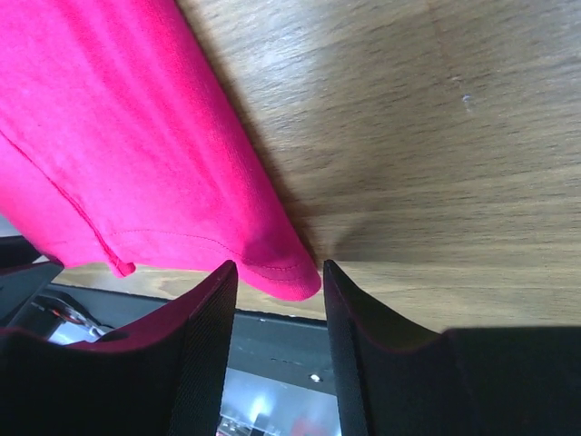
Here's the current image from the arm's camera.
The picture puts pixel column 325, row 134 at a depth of 105 millimeters.
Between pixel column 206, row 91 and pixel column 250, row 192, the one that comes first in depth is pixel column 206, row 91.
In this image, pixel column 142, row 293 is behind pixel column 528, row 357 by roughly 274 millimeters.
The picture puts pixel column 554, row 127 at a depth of 80 millimeters.
